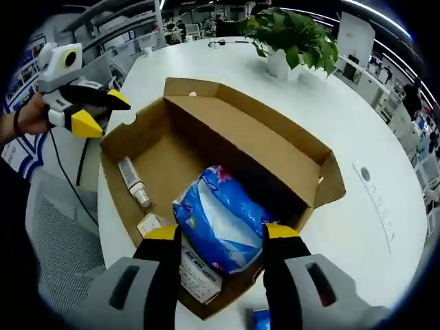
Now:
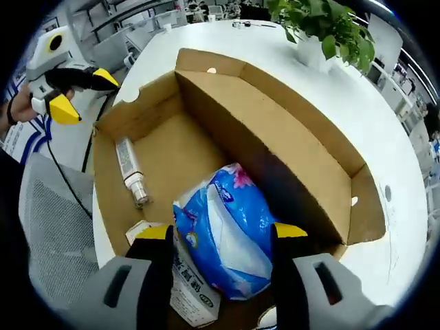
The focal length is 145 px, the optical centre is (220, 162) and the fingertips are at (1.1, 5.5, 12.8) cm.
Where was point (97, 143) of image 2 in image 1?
[102, 160]
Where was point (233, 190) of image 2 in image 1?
[217, 184]
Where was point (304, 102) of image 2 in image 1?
[270, 111]
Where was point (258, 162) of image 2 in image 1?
[233, 161]
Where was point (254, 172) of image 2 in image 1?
[233, 169]
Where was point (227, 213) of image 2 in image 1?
[215, 198]
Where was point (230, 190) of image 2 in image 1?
[215, 184]
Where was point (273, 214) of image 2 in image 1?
[252, 200]
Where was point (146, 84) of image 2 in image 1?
[141, 109]
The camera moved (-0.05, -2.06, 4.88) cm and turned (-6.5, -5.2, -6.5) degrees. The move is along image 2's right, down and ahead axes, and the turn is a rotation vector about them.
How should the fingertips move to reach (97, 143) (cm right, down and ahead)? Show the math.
In image 1: (102, 160)
Lens distortion: too large to triangulate
Depth by eye ~ 14.3 cm
Right of the camera ~ -16.8 cm
Down from the camera ~ -2.6 cm
Offset = (right, down, depth) - fingertips = (-16.8, -2.6, 14.3) - (1.1, 5.5, 12.8) = (-17.9, -8.1, 1.5) cm
Between the fingers? no
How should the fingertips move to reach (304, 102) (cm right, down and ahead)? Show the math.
In image 1: (270, 111)
Lens distortion: too large to triangulate
Depth by eye ~ 19.9 cm
Right of the camera ~ 14.2 cm
Down from the camera ~ -10.0 cm
Offset = (right, down, depth) - fingertips = (14.2, -10.0, 19.9) - (1.1, 5.5, 12.8) = (13.1, -15.5, 7.1) cm
Between the fingers? no
